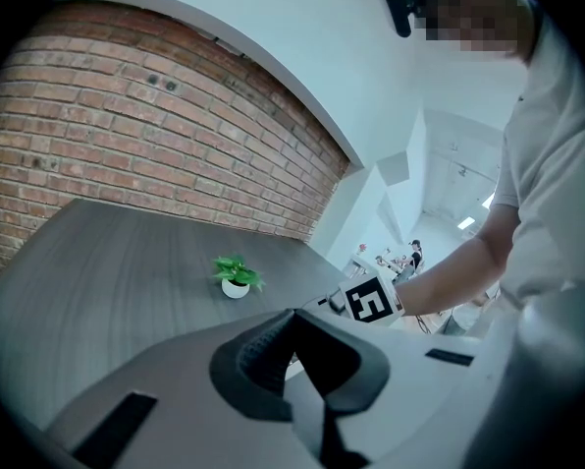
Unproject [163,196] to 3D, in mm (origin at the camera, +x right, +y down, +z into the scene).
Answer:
(-475, -142, 435)

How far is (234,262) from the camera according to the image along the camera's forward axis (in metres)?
0.308

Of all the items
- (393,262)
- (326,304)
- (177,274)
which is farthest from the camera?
(393,262)

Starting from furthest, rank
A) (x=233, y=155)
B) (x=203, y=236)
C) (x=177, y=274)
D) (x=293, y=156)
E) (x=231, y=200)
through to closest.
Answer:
1. (x=293, y=156)
2. (x=231, y=200)
3. (x=233, y=155)
4. (x=203, y=236)
5. (x=177, y=274)

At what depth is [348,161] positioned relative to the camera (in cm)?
96.2

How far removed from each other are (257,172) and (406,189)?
2.015 metres

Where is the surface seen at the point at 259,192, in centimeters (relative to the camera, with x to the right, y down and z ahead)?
(-15.7, -20.2, 68.4)

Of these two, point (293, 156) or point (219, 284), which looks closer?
point (219, 284)

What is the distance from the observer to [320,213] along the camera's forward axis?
3.431ft

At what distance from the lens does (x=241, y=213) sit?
0.681 m

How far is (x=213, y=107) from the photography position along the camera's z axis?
15.52 inches

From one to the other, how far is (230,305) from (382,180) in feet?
4.061

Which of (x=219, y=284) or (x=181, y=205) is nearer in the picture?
(x=219, y=284)

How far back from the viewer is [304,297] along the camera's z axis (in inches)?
17.57

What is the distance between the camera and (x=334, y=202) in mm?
1014

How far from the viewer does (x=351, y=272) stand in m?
2.111

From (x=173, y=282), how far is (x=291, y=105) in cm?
78.5

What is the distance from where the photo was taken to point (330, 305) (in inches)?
8.32

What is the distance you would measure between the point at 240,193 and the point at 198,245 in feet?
1.022

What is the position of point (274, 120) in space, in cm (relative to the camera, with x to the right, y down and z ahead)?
(-7.7, -49.3, 54.8)

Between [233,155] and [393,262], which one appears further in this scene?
[393,262]

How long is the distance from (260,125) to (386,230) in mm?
2756

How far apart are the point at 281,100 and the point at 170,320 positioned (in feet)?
2.656
